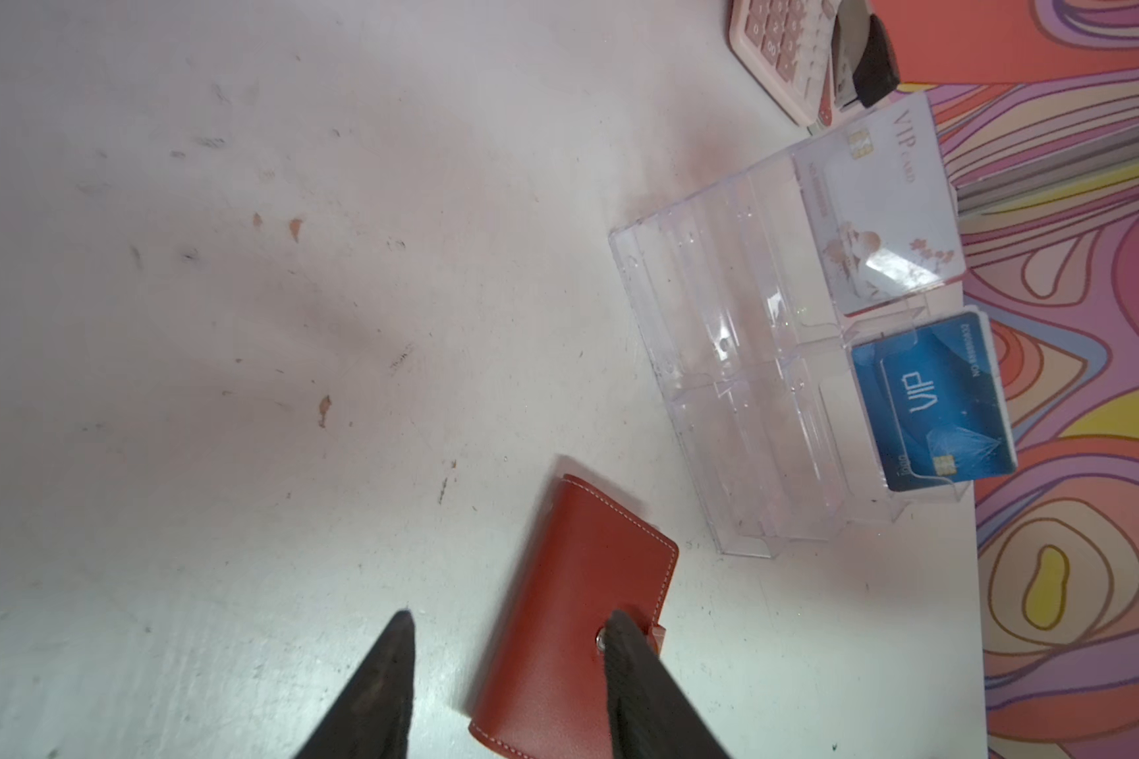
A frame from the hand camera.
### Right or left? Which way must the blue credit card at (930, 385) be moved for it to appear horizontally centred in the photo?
left

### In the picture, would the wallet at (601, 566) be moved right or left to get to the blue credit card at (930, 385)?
right

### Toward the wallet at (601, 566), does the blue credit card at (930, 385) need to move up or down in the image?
down

